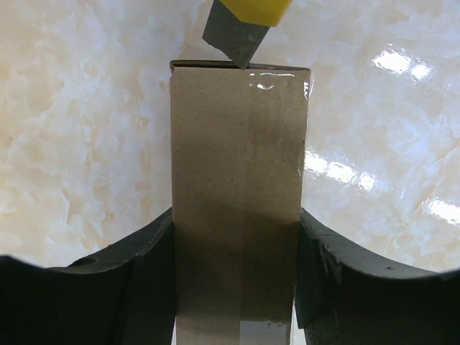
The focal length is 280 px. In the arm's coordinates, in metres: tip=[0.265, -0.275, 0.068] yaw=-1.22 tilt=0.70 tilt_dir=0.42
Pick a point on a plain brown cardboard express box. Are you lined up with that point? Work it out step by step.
Plain brown cardboard express box: at (238, 120)
Going straight down, the gripper lands at: (235, 209)
Offset right in the image ≈ 0.004 m
Offset up in the image ≈ 0.045 m
Image right, in the arm's axes = (cos(yaw), sin(yaw)) = (cos(-1.22), sin(-1.22)) = (0.344, -0.939)
Image up, in the arm's axes = (-sin(yaw), cos(yaw)) = (0.939, 0.344)
Move = offset right × image right + offset up × image up = 0.004 × (0.344, -0.939) + 0.045 × (0.939, 0.344) = (0.044, 0.012) m
Goal = tip + move = (0.265, -0.275) + (0.044, 0.012) = (0.309, -0.263) m
Length of the move = √(0.044² + 0.012²) = 0.046 m
Lined up (within 0.02 m)? 0.046 ≥ 0.02, so no
